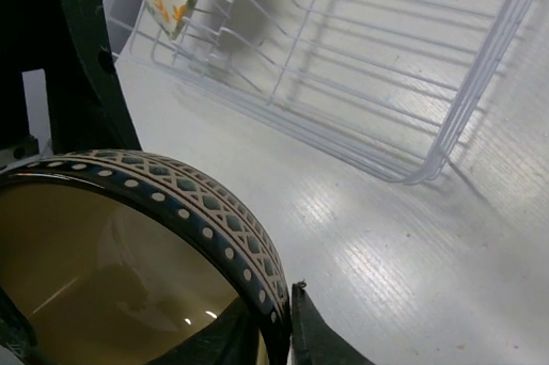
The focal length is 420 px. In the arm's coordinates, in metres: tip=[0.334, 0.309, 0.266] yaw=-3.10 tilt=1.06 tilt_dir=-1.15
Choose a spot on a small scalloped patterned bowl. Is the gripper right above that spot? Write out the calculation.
Small scalloped patterned bowl: pixel (121, 249)
Going straight down, the gripper lands at: (448, 285)
Error right in the image ≈ -0.066 m
Error up in the image ≈ 0.018 m
Image right, in the arm's axes = (cos(yaw), sin(yaw)) = (cos(-3.10), sin(-3.10)) = (-0.999, -0.042)
Image up, in the arm's axes = (-sin(yaw), cos(yaw)) = (0.042, -0.999)
Move = error right × image right + error up × image up = -0.066 × (-0.999, -0.042) + 0.018 × (0.042, -0.999) = (0.067, -0.015) m
Goal = tip + move = (0.334, 0.309) + (0.067, -0.015) = (0.401, 0.294) m
Distance to move = √(0.067² + (-0.015)²) = 0.069 m
Lined up (within 0.02 m)? 0.069 ≥ 0.02, so no
